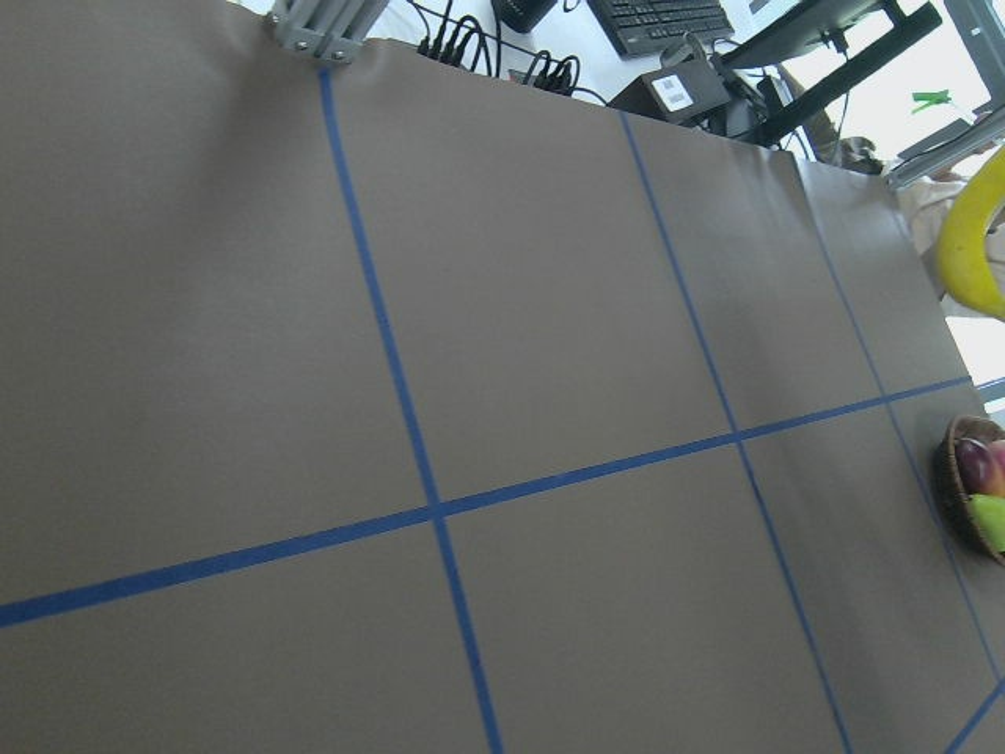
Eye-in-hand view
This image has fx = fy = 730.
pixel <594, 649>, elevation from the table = 0.0 in
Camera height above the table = 16.5 in
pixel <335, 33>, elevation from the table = 1.1 in
